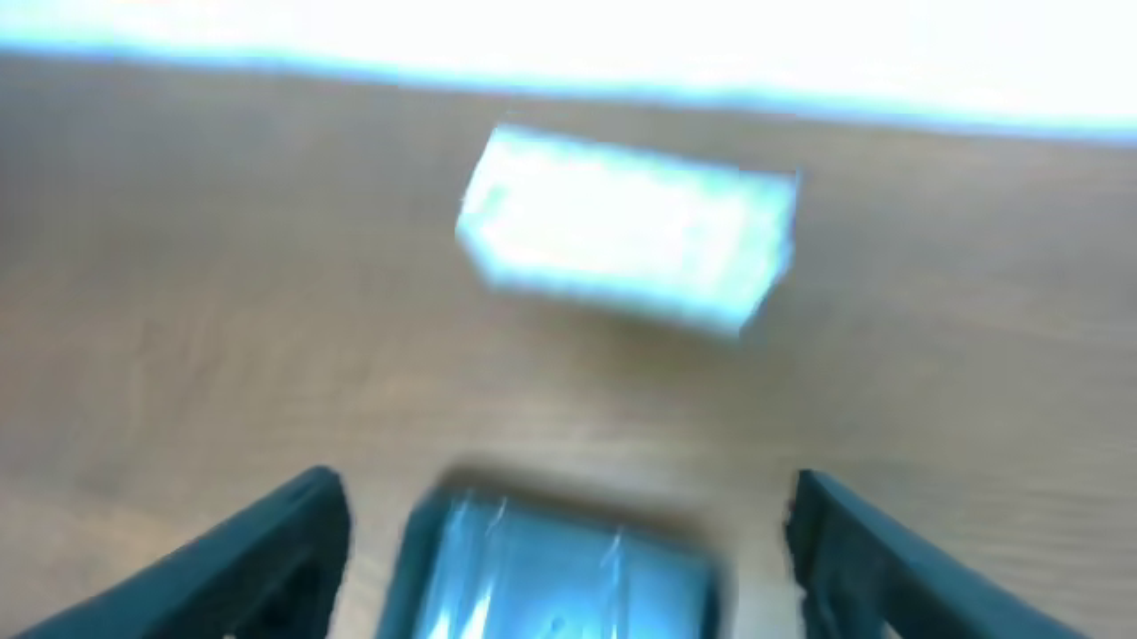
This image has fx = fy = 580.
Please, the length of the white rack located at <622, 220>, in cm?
21.6
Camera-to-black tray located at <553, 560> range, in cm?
35.0
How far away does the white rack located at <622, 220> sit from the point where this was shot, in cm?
31.8
